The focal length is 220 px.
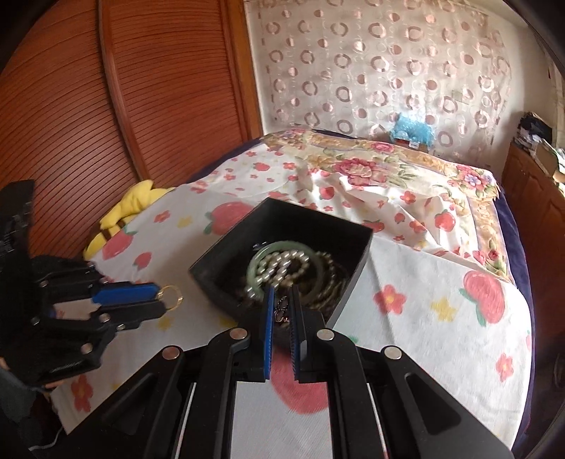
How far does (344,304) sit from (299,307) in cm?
10.3

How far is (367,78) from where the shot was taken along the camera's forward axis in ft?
4.414

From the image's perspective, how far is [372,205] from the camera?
26.89 inches

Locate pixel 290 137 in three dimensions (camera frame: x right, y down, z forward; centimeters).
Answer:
(5.6, -60.9, 122.1)

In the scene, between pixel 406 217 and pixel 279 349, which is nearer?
pixel 279 349

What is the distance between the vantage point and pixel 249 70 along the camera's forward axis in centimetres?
165.1

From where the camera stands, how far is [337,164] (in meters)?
1.005

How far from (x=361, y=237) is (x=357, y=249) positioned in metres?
0.013

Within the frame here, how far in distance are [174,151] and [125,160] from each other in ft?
0.787

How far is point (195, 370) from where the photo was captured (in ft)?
0.217

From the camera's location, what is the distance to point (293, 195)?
0.825m

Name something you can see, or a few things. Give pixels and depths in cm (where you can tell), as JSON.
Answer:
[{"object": "box", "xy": [226, 244], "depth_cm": 21.5}, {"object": "floral quilt", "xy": [371, 170], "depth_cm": 94.2}, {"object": "yellow plush toy", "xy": [124, 208], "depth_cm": 51.3}, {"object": "bangle", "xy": [253, 268]}, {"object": "wooden wardrobe", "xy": [106, 88]}, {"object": "ring", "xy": [173, 297]}]

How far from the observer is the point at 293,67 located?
5.079 feet

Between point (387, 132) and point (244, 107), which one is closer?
point (244, 107)

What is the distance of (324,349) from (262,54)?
2.357 metres

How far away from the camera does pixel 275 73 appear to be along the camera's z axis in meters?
1.664

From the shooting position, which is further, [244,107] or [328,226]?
[244,107]

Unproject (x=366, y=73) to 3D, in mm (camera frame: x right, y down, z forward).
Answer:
(707, -1366, 1310)
